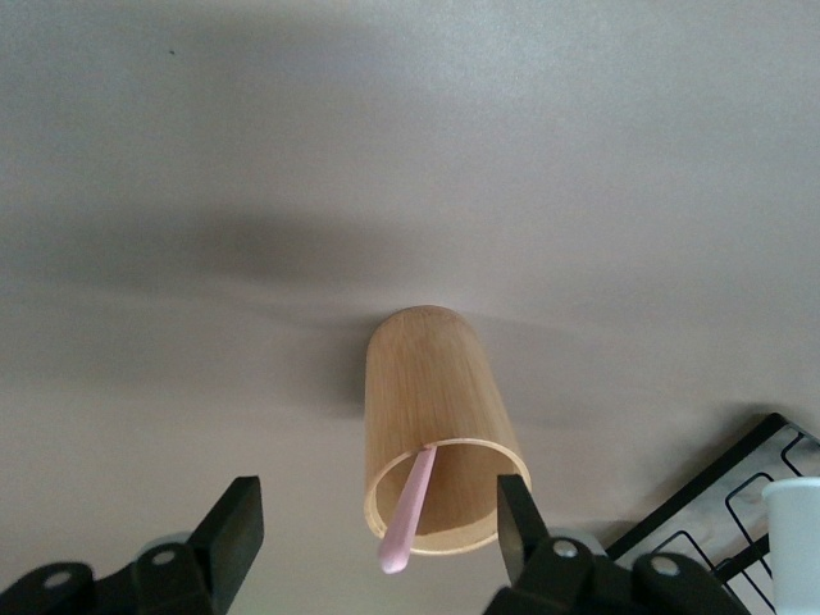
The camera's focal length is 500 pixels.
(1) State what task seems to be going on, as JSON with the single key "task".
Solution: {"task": "picking up or placing a pink stick at a wooden cup"}
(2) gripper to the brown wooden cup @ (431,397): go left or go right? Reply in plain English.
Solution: For the brown wooden cup @ (431,397), it's right.
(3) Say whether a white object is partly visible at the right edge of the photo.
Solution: Yes, it is.
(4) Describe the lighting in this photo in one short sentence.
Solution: The lighting is soft and somewhat dim, with blurry shadows on the pale surface.
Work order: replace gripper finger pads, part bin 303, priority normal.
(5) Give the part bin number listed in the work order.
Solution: Bin 303
